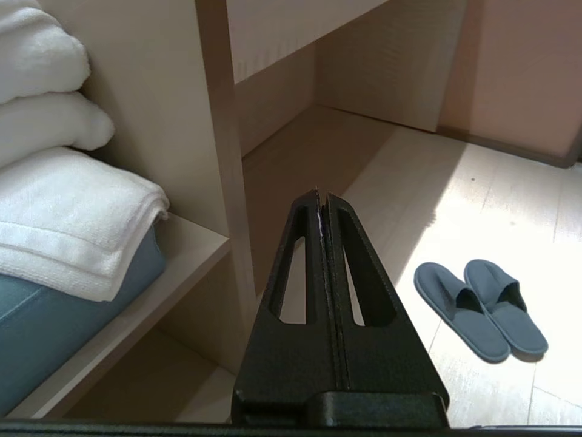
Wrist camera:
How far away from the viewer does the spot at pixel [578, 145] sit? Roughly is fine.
Seen from the camera, the spot at pixel [578, 145] lies at a depth of 1.3 metres.
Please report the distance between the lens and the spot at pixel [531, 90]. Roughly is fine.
The camera sees the spot at pixel [531, 90] at a depth of 1.3 metres.
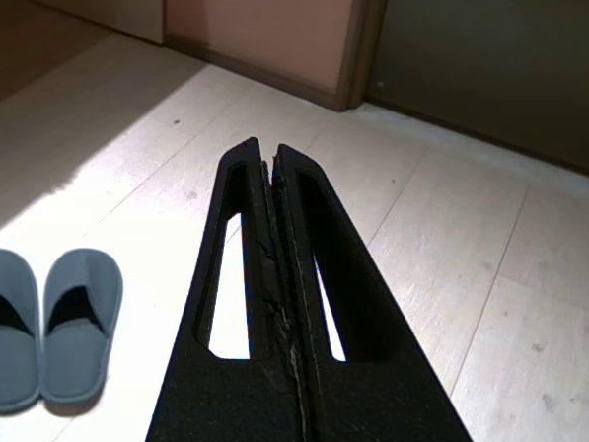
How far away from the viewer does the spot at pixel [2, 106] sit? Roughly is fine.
Seen from the camera, the spot at pixel [2, 106] lies at a depth of 1.2 metres.
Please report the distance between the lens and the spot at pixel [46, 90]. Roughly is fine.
The camera sees the spot at pixel [46, 90] at a depth of 1.3 metres.
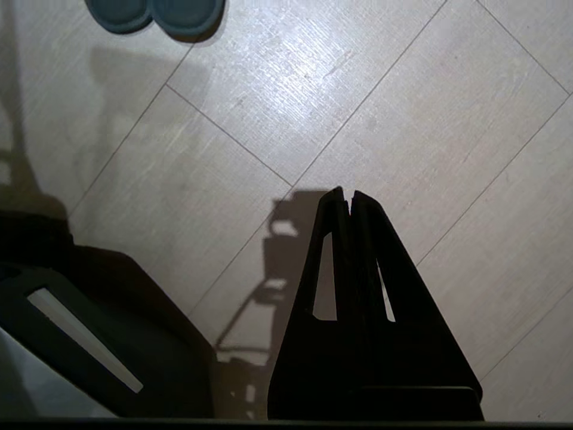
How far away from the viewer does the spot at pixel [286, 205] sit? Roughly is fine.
Seen from the camera, the spot at pixel [286, 205] lies at a depth of 0.5 metres.
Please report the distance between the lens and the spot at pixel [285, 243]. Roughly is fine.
The camera sees the spot at pixel [285, 243] at a depth of 0.5 metres.
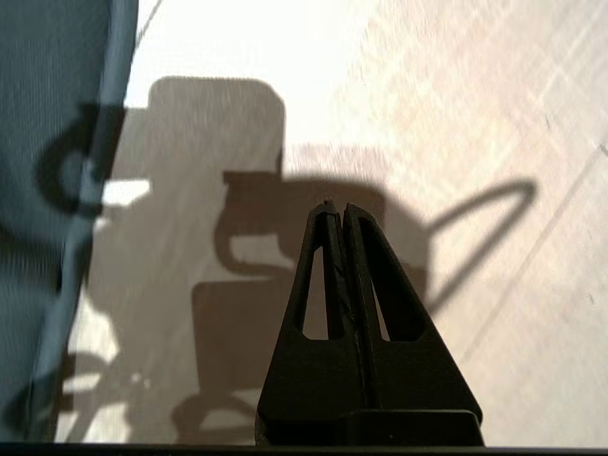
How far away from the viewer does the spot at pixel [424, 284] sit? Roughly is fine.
Seen from the camera, the spot at pixel [424, 284] lies at a depth of 0.2 metres.
